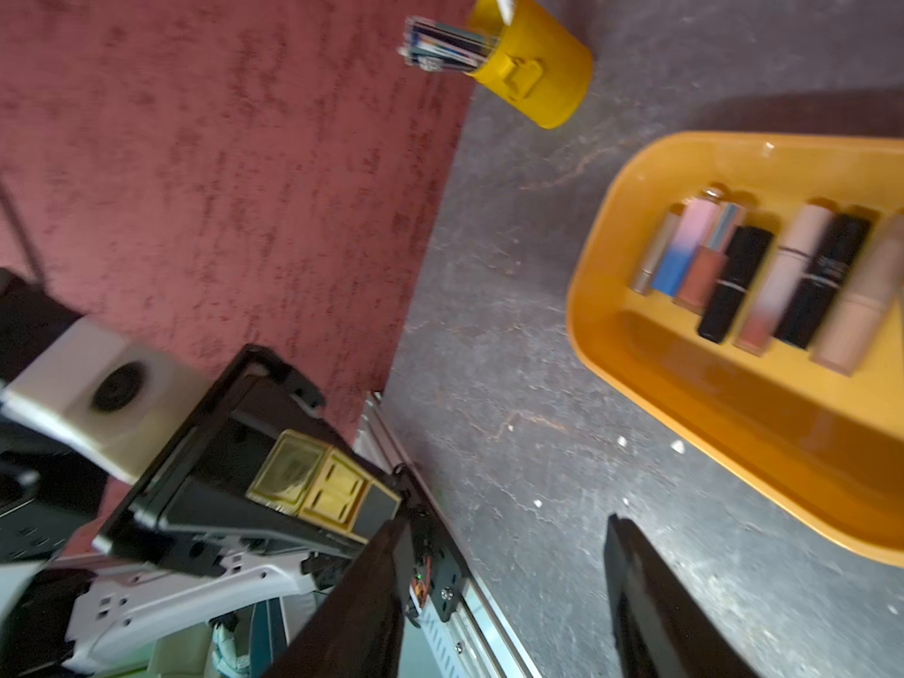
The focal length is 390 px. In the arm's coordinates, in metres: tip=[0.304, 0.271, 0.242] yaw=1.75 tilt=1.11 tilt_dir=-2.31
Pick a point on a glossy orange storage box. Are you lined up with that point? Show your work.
Glossy orange storage box: at (808, 431)
Spot straight below the gripper: (805, 498)
Gap right in the image ≈ 0.010 m
Gap up in the image ≈ 0.036 m
Image right, in the arm's axes = (cos(yaw), sin(yaw)) = (cos(1.75), sin(1.75)) = (-0.178, 0.984)
Image up, in the arm's axes = (-sin(yaw), cos(yaw)) = (-0.984, -0.178)
Move = gap right × image right + gap up × image up = 0.010 × (-0.178, 0.984) + 0.036 × (-0.984, -0.178) = (-0.037, 0.003) m
Goal = tip + move = (0.304, 0.271) + (-0.037, 0.003) = (0.267, 0.274) m
Length of the move = √((-0.037)² + 0.003²) = 0.037 m
Lined up (within 0.02 m)? 0.037 ≥ 0.02, so no
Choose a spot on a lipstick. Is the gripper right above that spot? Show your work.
Lipstick: at (800, 241)
Spot straight below the gripper: (805, 498)
Gap right in the image ≈ 0.031 m
Gap up in the image ≈ 0.139 m
Image right, in the arm's axes = (cos(yaw), sin(yaw)) = (cos(1.75), sin(1.75)) = (-0.178, 0.984)
Image up, in the arm's axes = (-sin(yaw), cos(yaw)) = (-0.984, -0.178)
Move = gap right × image right + gap up × image up = 0.031 × (-0.178, 0.984) + 0.139 × (-0.984, -0.178) = (-0.142, 0.006) m
Goal = tip + move = (0.304, 0.271) + (-0.142, 0.006) = (0.162, 0.277) m
Length of the move = √((-0.142)² + 0.006²) = 0.142 m
Lined up (within 0.02 m)? 0.142 ≥ 0.02, so no
